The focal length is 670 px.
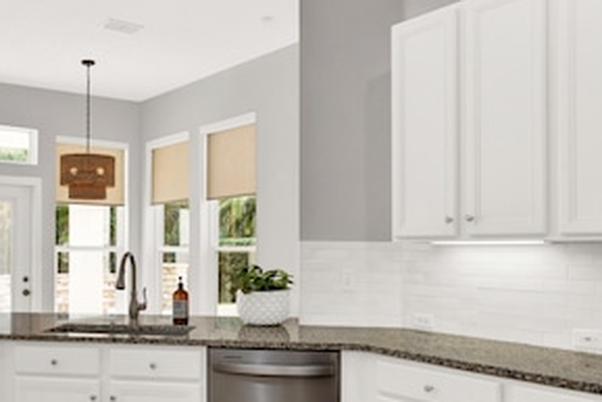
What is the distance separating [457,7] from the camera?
3186 mm

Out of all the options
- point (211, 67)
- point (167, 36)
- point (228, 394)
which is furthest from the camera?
point (211, 67)

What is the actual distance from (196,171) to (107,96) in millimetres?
1568

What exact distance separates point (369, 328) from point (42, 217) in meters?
4.38

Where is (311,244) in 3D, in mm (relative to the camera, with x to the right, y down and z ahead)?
(43, 250, 3787)

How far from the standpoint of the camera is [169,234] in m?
7.11

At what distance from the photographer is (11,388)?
10.2 feet

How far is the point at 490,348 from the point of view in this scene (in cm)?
303

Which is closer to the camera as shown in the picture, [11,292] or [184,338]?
[184,338]

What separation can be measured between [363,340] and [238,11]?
2794mm

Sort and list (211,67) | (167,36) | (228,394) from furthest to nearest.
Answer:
1. (211,67)
2. (167,36)
3. (228,394)

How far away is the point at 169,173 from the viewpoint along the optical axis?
7.10m

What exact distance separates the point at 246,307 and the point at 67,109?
4385 mm

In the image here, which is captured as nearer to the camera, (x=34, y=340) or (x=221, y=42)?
(x=34, y=340)

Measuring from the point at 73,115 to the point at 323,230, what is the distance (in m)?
4.34

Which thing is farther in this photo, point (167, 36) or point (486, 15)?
point (167, 36)

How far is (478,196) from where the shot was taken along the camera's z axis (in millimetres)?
3077

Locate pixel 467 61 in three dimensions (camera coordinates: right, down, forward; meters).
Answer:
(0.71, -0.61, 3.14)

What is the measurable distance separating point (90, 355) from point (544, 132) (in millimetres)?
2234

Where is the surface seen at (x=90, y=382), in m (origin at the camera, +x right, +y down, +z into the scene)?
(-1.03, 0.89, 3.10)

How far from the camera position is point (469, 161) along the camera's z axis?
3105 mm

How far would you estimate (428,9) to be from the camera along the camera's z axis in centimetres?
371

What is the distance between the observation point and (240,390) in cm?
306
